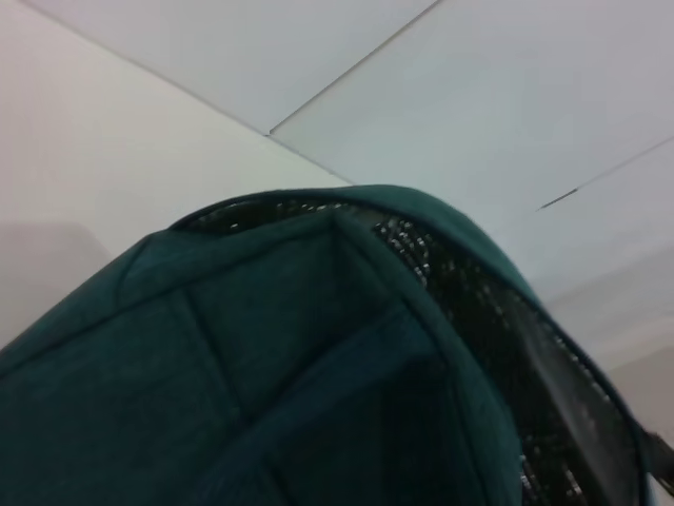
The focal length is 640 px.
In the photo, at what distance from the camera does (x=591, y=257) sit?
35.89 inches

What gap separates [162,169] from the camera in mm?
418

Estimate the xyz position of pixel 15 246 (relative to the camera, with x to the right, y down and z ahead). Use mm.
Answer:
(-149, -5, 306)

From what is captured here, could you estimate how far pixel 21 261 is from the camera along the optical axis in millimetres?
306

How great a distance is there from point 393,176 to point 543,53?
0.589ft

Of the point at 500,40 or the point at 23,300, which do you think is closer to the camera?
the point at 23,300

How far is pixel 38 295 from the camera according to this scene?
30.5 cm

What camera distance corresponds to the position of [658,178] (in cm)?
74.1

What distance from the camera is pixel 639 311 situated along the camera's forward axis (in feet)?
3.88

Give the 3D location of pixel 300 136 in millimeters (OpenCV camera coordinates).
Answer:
(-25, -101, 541)

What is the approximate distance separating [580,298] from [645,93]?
1.743 ft

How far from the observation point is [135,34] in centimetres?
41.5

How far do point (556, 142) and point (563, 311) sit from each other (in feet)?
1.77

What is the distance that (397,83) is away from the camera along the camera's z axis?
0.51m

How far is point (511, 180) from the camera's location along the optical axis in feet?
2.23

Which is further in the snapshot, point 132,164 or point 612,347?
point 612,347

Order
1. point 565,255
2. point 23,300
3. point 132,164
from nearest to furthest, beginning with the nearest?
point 23,300, point 132,164, point 565,255

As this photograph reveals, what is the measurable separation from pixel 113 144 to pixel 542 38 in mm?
327

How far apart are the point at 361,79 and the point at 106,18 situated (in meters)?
0.19

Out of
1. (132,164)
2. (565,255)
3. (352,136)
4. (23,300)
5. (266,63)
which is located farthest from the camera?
(565,255)

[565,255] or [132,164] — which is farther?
[565,255]

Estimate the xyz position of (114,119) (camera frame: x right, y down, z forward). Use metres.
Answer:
(-0.134, -0.085, 0.402)

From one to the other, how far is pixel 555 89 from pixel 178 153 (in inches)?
12.81
